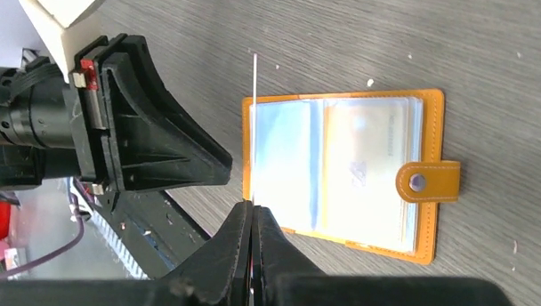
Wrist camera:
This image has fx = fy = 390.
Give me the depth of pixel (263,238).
4.0 inches.

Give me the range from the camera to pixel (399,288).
1.3 inches.

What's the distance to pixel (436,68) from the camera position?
8.9 inches.

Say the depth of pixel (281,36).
11.8 inches.

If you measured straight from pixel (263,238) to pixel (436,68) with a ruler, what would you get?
6.8 inches.

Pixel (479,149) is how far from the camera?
8.4 inches.

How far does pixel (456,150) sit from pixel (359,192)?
2.4 inches.

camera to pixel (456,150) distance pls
8.7 inches.

